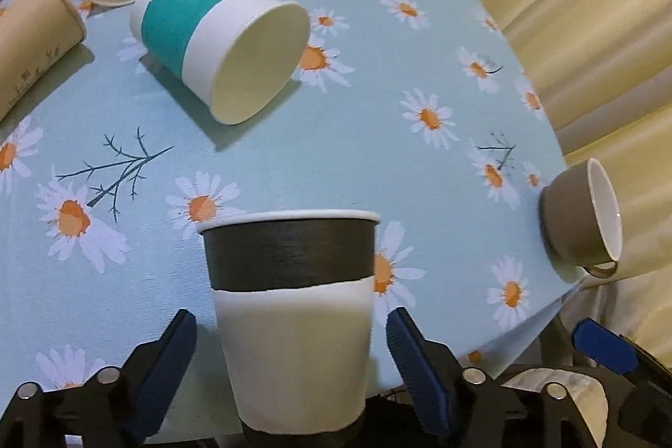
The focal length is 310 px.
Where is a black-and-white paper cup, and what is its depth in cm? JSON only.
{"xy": [292, 279], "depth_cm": 9.4}
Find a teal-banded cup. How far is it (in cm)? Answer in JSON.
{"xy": [236, 47], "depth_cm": 11.2}
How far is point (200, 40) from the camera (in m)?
0.116
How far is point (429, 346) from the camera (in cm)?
8.6
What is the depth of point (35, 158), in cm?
13.6
